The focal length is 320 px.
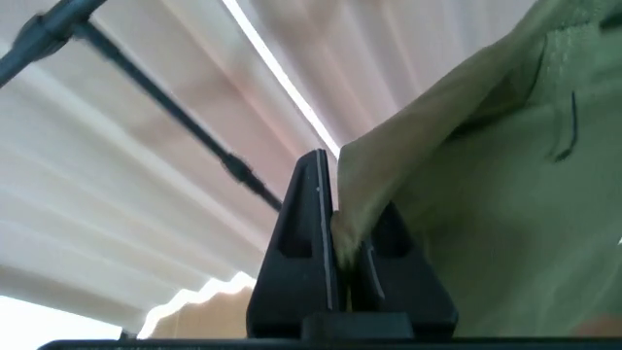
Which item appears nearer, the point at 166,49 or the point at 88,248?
the point at 166,49

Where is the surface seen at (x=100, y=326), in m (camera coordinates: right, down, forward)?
(-0.932, 0.684, 1.410)

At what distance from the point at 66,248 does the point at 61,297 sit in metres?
0.317

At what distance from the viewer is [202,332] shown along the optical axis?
1.406 meters

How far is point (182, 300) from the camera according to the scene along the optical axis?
1.542 metres

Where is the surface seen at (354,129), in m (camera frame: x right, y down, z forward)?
(0.134, -0.129, 0.907)

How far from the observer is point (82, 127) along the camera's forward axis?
0.787 meters

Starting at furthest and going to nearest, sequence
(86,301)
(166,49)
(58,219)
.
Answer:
(86,301) → (58,219) → (166,49)

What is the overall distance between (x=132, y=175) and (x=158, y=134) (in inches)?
7.45

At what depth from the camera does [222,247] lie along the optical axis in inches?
48.86

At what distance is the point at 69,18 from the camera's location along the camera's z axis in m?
0.334

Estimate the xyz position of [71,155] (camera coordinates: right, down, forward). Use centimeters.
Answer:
(-62.7, -5.2, 83.3)

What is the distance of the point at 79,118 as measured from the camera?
76.5 cm

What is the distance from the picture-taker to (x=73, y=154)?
832 mm

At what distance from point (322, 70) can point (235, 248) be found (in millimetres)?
808

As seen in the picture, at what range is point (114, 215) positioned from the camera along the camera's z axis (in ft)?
3.358

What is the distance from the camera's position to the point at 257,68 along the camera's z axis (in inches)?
28.84

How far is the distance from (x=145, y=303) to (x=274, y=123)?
1210 millimetres

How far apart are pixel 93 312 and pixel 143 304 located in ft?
0.666

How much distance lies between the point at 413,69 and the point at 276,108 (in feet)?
1.189

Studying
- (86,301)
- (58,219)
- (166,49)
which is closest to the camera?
(166,49)

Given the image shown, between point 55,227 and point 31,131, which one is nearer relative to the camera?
point 31,131

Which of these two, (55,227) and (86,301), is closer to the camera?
(55,227)
